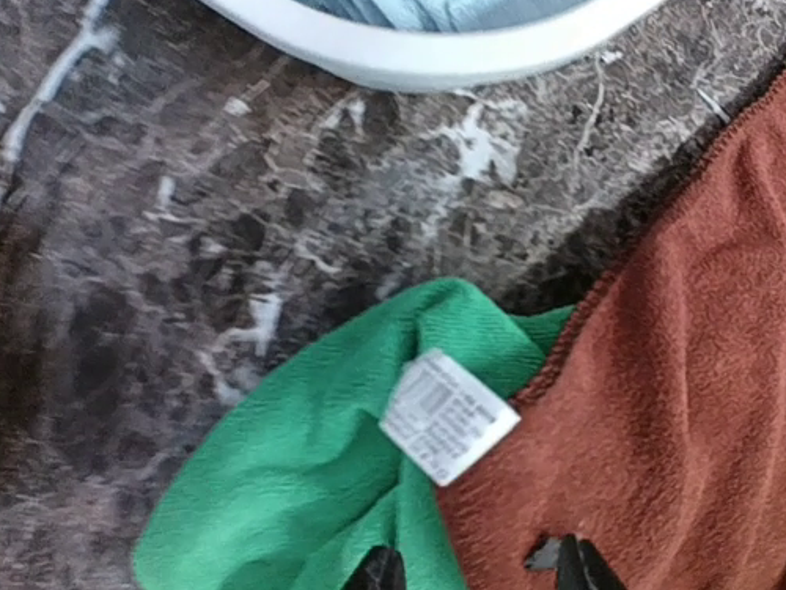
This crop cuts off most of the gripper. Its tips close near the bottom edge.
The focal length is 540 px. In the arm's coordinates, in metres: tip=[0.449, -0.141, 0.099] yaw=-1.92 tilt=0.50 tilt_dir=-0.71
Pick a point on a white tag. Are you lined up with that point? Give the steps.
White tag: at (445, 419)
Spot straight below the gripper: (458, 512)
Offset right in the picture ≈ -0.002 m
Offset up in the picture ≈ 0.022 m
Picture right, in the arm's axes = (cos(yaw), sin(yaw)) = (cos(-1.92), sin(-1.92)) = (-0.342, -0.940)
Picture up, in the arm's axes = (-sin(yaw), cos(yaw)) = (0.940, -0.342)
Move = offset right × picture right + offset up × picture up = -0.002 × (-0.342, -0.940) + 0.022 × (0.940, -0.342) = (0.021, -0.006) m
Target = tip + move = (0.449, -0.141) + (0.021, -0.006) = (0.470, -0.147) m
Distance to move = √(0.021² + (-0.006)²) = 0.022 m
Lined up (within 0.02 m)? 0.022 ≥ 0.02, so no
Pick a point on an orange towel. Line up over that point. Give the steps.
Orange towel: at (753, 413)
Spot straight below the gripper: (458, 512)
Offset right in the picture ≈ 0.111 m
Offset up in the picture ≈ 0.008 m
Picture right, in the arm's axes = (cos(yaw), sin(yaw)) = (cos(-1.92), sin(-1.92)) = (-0.342, -0.940)
Picture up, in the arm's axes = (-sin(yaw), cos(yaw)) = (0.940, -0.342)
Move = offset right × picture right + offset up × picture up = 0.111 × (-0.342, -0.940) + 0.008 × (0.940, -0.342) = (-0.030, -0.107) m
Target = tip + move = (0.449, -0.141) + (-0.030, -0.107) = (0.419, -0.248) m
Distance to move = √((-0.030)² + (-0.107)²) = 0.111 m
Lined up before moving (within 0.02 m)? 0.111 ≥ 0.02, so no
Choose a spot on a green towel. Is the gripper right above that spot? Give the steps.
Green towel: at (296, 483)
Spot straight below the gripper: (458, 512)
Offset right in the picture ≈ -0.044 m
Offset up in the picture ≈ -0.004 m
Picture right, in the arm's axes = (cos(yaw), sin(yaw)) = (cos(-1.92), sin(-1.92)) = (-0.342, -0.940)
Picture up, in the arm's axes = (-sin(yaw), cos(yaw)) = (0.940, -0.342)
Move = offset right × picture right + offset up × picture up = -0.044 × (-0.342, -0.940) + (-0.004) × (0.940, -0.342) = (0.011, 0.043) m
Target = tip + move = (0.449, -0.141) + (0.011, 0.043) = (0.460, -0.098) m
Distance to move = √(0.011² + 0.043²) = 0.044 m
Lined up (within 0.02 m)? 0.044 ≥ 0.02, so no
